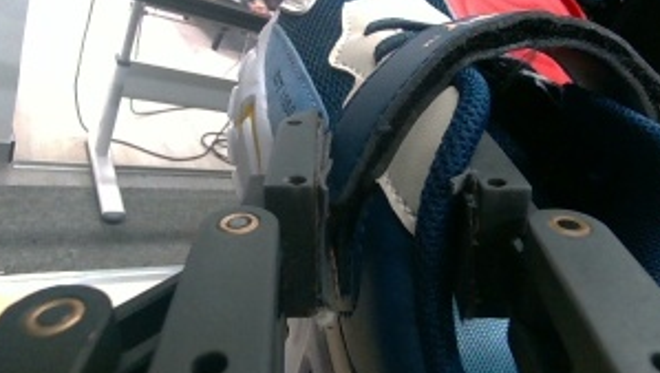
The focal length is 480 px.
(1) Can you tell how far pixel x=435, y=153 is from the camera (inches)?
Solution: 3.3in
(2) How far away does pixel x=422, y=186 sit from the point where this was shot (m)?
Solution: 0.085m
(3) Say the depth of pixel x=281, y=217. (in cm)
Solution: 8.3cm
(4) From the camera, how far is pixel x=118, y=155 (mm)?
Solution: 1864mm
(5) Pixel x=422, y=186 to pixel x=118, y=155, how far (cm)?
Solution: 196.7cm
